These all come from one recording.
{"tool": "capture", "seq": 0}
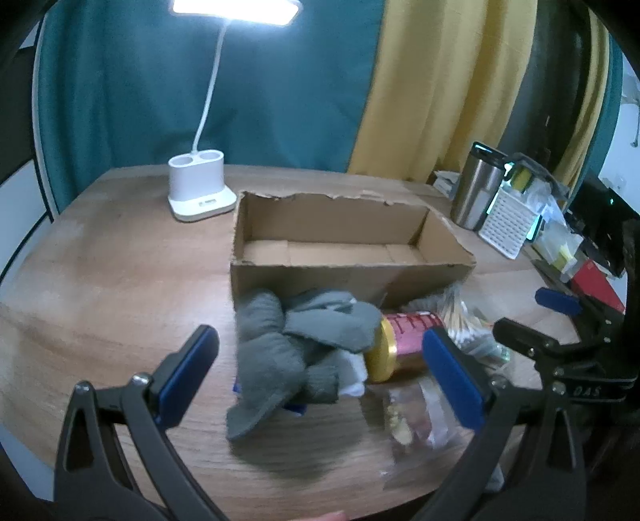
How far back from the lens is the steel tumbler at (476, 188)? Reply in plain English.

About 0.39m.

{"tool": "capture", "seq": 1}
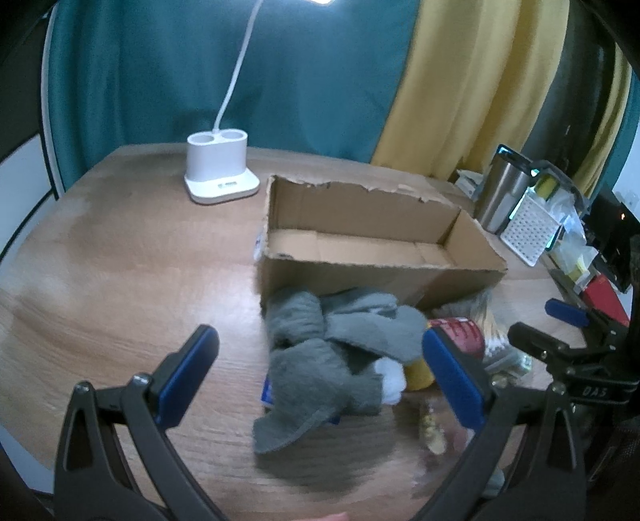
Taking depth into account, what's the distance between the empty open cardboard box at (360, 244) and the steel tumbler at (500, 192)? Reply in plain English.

About 0.33m apart.

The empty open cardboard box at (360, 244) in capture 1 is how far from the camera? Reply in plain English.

0.29m, roughly.

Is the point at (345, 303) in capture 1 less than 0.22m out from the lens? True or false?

true

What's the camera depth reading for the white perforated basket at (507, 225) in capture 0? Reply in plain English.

Roughly 0.37m.

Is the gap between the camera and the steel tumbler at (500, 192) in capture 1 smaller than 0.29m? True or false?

false

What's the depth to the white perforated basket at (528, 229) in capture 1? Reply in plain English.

Maybe 0.34m.

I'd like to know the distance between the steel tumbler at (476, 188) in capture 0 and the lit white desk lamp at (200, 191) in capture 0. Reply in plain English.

Somewhere around 0.49m.

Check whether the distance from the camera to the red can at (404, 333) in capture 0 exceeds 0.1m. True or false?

true

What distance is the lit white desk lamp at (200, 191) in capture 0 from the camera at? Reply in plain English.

0.34m or so.

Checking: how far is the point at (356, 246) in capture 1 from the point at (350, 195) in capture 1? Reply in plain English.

About 0.06m apart.

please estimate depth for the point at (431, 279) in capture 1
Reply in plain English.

It's 0.19m away.

